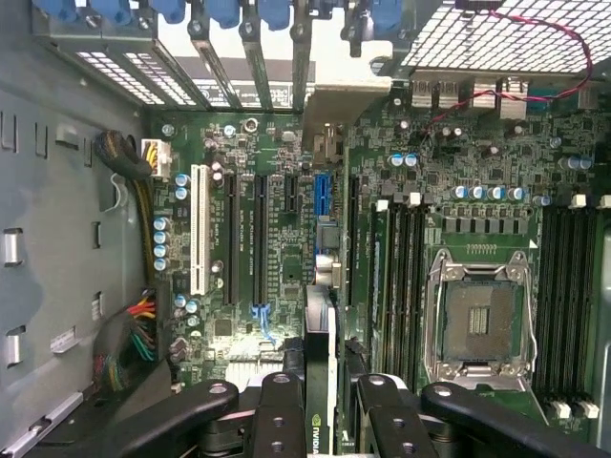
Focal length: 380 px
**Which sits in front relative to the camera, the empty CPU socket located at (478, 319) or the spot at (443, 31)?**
The spot at (443, 31).

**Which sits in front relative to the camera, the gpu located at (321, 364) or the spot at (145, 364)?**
The gpu located at (321, 364).

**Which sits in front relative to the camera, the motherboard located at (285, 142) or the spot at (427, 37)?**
The spot at (427, 37).

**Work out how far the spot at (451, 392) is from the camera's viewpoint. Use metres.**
About 0.098 metres.

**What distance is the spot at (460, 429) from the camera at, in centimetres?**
About 9.3 centimetres.

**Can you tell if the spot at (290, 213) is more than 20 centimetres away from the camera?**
Yep.

